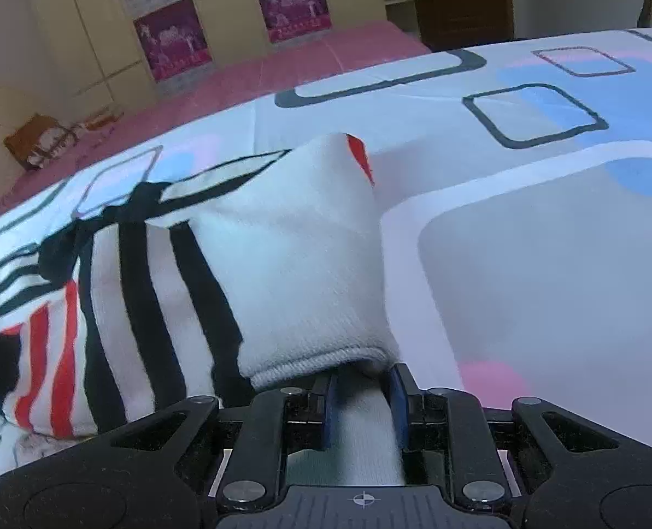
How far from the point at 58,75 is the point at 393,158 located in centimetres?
278.9

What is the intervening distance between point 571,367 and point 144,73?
9.197 feet

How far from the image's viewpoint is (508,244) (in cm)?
21.5

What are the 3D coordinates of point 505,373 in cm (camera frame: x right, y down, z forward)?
(7.7, 4.7, 16.0)

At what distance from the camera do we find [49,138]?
169.1cm

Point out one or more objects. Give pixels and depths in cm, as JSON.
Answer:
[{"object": "wardrobe", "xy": [190, 7], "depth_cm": 207.3}, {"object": "bed", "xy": [611, 253], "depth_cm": 18.9}]

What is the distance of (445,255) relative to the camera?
0.222m

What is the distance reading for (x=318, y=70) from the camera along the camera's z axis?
1.407 metres

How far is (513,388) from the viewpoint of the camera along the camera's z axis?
6.06 inches

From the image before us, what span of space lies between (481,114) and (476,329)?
0.248 meters

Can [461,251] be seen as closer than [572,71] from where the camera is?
Yes

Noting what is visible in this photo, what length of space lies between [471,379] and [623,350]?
0.075 meters

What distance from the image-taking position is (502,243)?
8.53 inches

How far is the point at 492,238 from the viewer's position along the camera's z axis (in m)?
0.222

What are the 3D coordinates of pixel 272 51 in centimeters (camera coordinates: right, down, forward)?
(-35.6, -134.7, 234.9)

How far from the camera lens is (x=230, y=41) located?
226.2cm

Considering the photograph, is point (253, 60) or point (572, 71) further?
point (253, 60)

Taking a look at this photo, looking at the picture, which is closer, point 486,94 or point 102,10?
point 486,94
